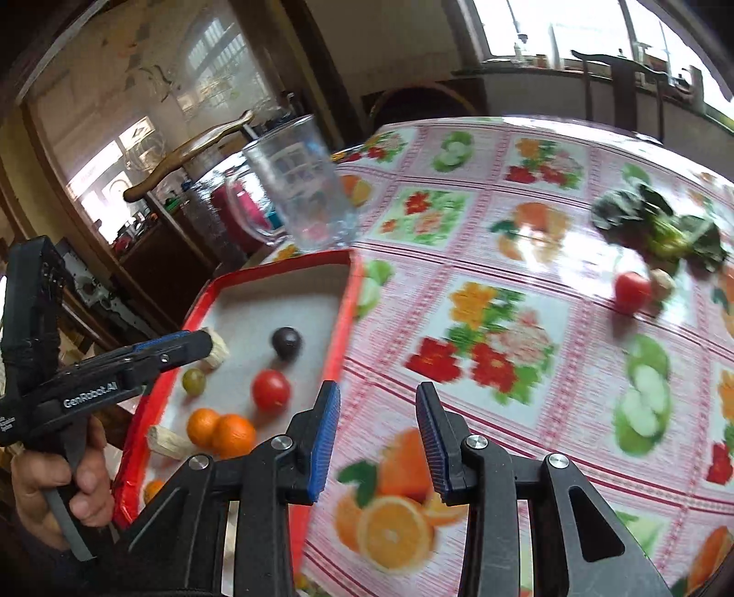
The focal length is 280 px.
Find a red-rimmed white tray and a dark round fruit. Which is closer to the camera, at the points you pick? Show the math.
Red-rimmed white tray: at (309, 293), depth ≈ 27.1 cm
Dark round fruit: at (286, 340), depth ≈ 21.5 cm
Depths: 21.5 < 27.1
Closer to the camera: dark round fruit
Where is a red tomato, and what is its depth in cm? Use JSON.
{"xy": [271, 388], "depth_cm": 18.3}
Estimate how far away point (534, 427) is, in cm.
13.6
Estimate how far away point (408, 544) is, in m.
0.116
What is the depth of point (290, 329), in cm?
22.1
